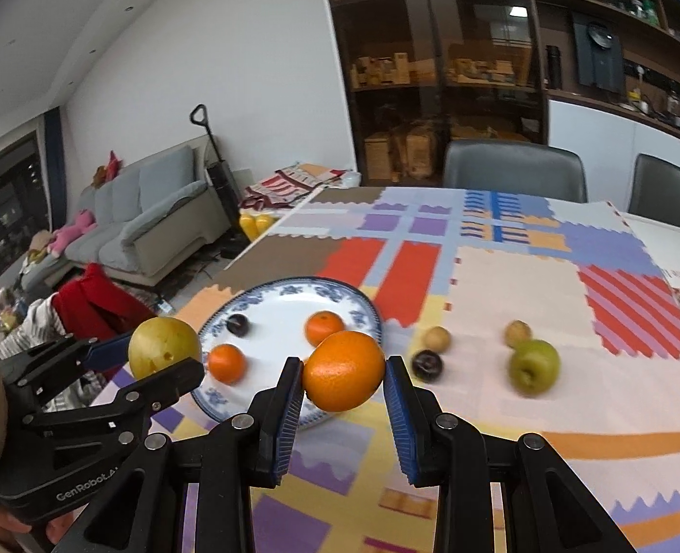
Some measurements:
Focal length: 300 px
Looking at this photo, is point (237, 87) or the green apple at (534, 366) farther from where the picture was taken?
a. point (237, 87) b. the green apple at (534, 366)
a. point (237, 87)
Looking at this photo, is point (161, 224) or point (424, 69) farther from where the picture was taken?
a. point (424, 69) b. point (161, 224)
b. point (161, 224)
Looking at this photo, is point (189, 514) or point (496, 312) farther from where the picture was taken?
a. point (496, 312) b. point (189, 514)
a. point (496, 312)
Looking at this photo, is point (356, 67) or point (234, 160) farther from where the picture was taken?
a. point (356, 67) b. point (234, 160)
b. point (234, 160)
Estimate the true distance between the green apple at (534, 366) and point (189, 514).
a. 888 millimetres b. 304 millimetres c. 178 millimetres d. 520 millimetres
b. 304 millimetres
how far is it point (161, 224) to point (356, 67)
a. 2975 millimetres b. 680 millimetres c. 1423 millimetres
c. 1423 millimetres
